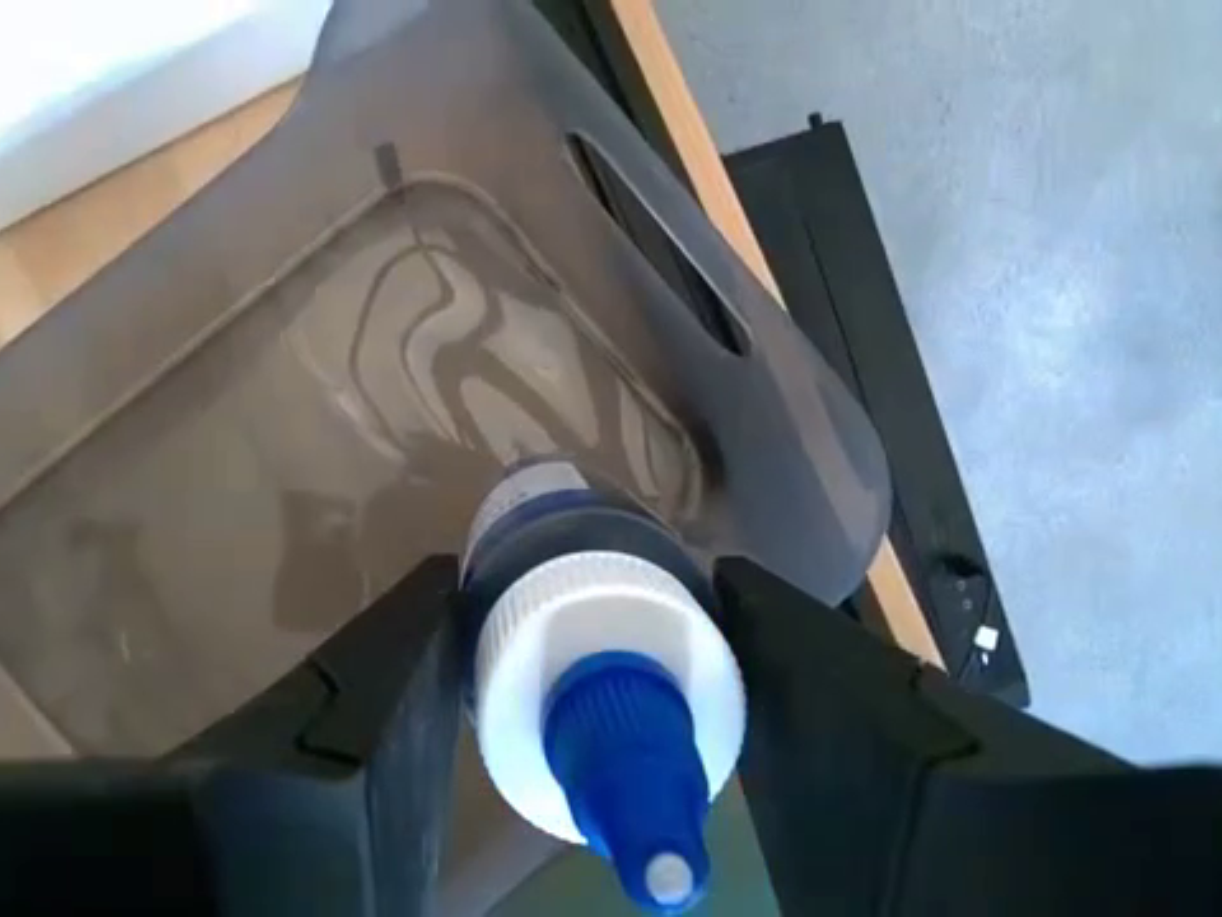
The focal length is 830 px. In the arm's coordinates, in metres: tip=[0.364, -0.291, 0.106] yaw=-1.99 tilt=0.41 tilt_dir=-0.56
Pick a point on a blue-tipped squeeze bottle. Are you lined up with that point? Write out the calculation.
Blue-tipped squeeze bottle: pixel (602, 686)
Spot straight below the gripper: (596, 594)
Gap right in the image ≈ -0.004 m
Gap up in the image ≈ -0.006 m
Image right, in the arm's axes = (cos(yaw), sin(yaw)) = (cos(-1.99), sin(-1.99)) = (-0.407, -0.913)
Image up, in the arm's axes = (-sin(yaw), cos(yaw)) = (0.913, -0.407)
Move = gap right * image right + gap up * image up = -0.004 * (-0.407, -0.913) + (-0.006) * (0.913, -0.407) = (-0.004, 0.006) m
Goal = tip + move = (0.364, -0.291) + (-0.004, 0.006) = (0.360, -0.285) m
Length of the move = sqrt((-0.004)^2 + 0.006^2) = 0.007 m
Lined up (within 0.02 m)? 0.007 < 0.02, so yes
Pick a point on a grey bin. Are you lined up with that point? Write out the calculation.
Grey bin: pixel (238, 485)
Spot straight below the gripper: (596, 594)
Gap right in the image ≈ -0.077 m
Gap up in the image ≈ 0.015 m
Image right, in the arm's axes = (cos(yaw), sin(yaw)) = (cos(-1.99), sin(-1.99)) = (-0.407, -0.913)
Image up, in the arm's axes = (-sin(yaw), cos(yaw)) = (0.913, -0.407)
Move = gap right * image right + gap up * image up = -0.077 * (-0.407, -0.913) + 0.015 * (0.913, -0.407) = (0.045, 0.064) m
Goal = tip + move = (0.364, -0.291) + (0.045, 0.064) = (0.409, -0.227) m
Length of the move = sqrt(0.045^2 + 0.064^2) = 0.078 m
Lined up (within 0.02 m)? 0.078 >= 0.02, so no
